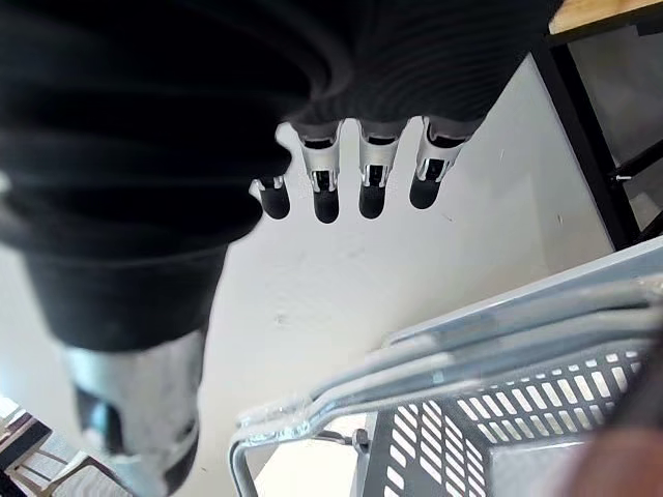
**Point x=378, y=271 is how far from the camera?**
From where the picture was taken, point x=378, y=271 is about 0.565 m away.

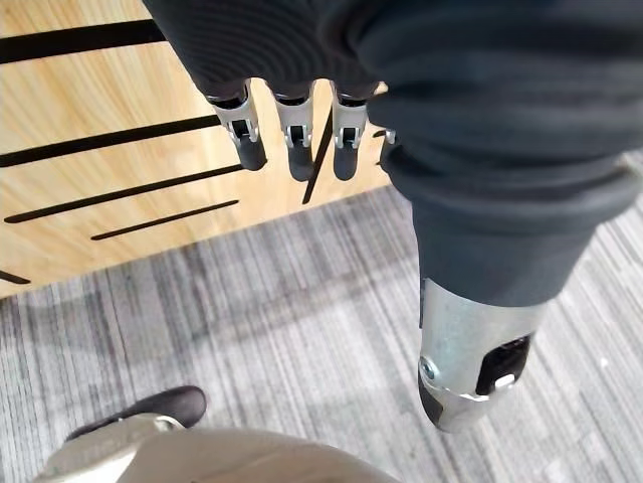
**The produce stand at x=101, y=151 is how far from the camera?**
From where the picture was taken, the produce stand at x=101, y=151 is about 0.301 m away.

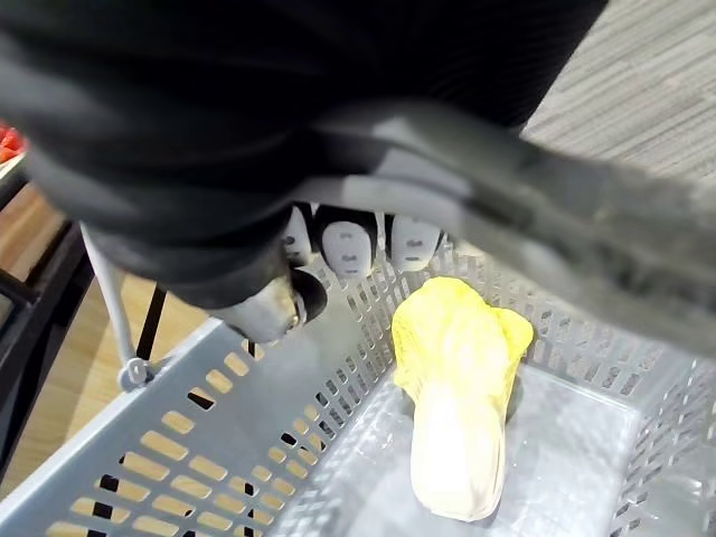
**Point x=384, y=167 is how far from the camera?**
From where the picture was taken, point x=384, y=167 is about 0.061 m away.

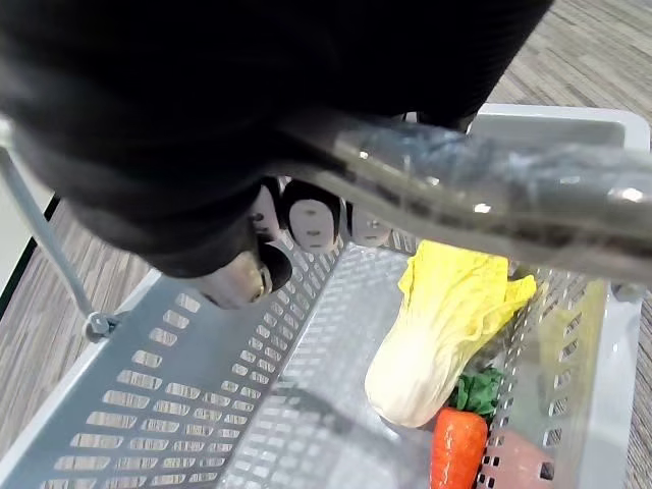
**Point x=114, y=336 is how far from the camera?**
From where the picture was taken, point x=114, y=336 is about 0.198 m away.

